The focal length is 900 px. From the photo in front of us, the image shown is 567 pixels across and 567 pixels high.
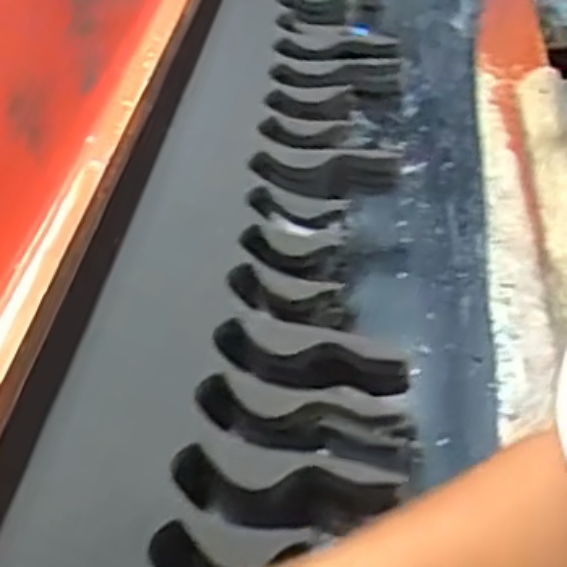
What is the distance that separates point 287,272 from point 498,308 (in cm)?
17.0

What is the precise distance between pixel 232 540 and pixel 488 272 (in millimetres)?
357

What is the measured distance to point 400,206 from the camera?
861 millimetres

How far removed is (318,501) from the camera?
538 mm

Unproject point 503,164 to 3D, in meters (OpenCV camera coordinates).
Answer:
(0.204, -0.113, 0.872)

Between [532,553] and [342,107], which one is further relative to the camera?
[342,107]

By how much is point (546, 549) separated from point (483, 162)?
0.543 metres

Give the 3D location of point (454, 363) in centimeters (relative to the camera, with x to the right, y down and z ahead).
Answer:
(12.4, 5.8, 69.2)

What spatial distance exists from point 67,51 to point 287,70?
332mm

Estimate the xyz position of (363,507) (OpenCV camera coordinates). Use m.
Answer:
(0.045, 0.129, 0.542)

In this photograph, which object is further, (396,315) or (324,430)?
(396,315)

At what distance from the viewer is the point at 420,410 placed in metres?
0.665

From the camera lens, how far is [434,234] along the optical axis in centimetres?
82.4

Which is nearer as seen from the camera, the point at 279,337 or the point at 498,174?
the point at 279,337

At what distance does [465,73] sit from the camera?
101.3 cm

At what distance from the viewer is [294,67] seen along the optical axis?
3.031 ft

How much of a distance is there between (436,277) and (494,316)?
67mm

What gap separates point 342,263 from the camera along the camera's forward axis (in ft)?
2.592

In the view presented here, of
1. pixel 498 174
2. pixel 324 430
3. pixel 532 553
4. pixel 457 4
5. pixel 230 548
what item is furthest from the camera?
pixel 457 4

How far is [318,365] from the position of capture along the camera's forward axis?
617 mm

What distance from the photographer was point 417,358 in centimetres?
71.1

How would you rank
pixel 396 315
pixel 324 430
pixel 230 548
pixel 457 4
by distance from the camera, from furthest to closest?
pixel 457 4 > pixel 396 315 > pixel 324 430 > pixel 230 548

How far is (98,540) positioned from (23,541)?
0.164 ft
